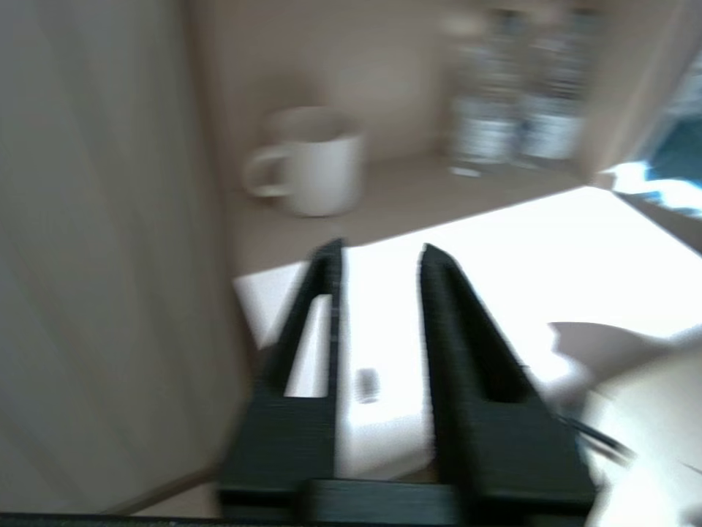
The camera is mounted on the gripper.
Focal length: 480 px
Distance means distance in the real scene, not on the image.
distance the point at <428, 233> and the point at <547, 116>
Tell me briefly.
23cm or so.

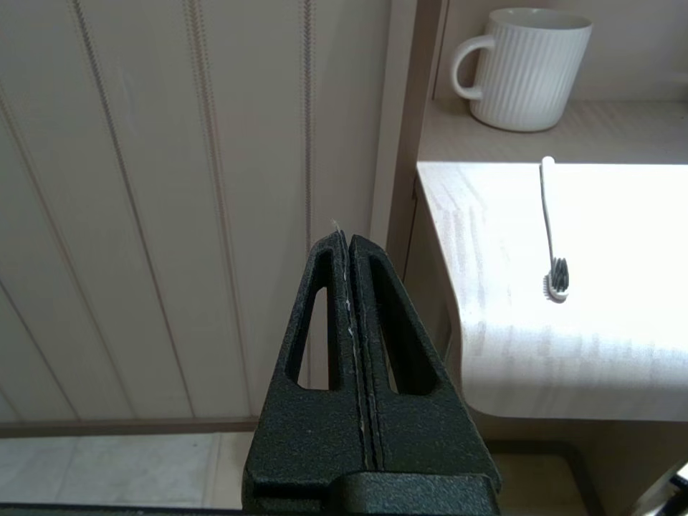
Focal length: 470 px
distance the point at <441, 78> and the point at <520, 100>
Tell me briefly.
9cm or so.

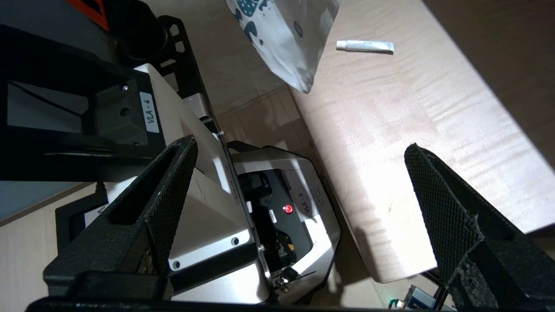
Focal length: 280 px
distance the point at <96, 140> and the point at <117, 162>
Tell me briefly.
2cm or so.

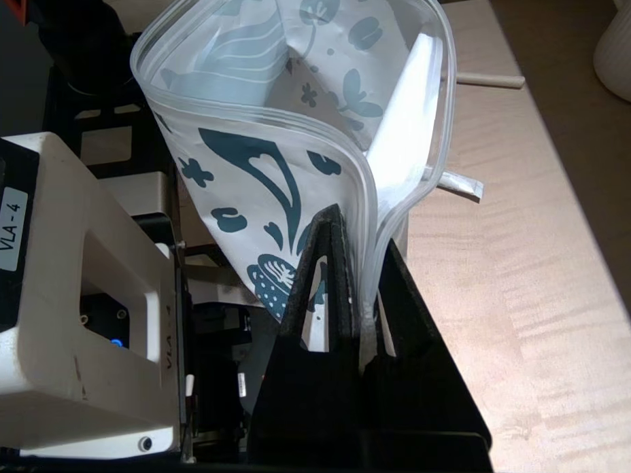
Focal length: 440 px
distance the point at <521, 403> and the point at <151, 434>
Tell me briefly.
30cm or so.

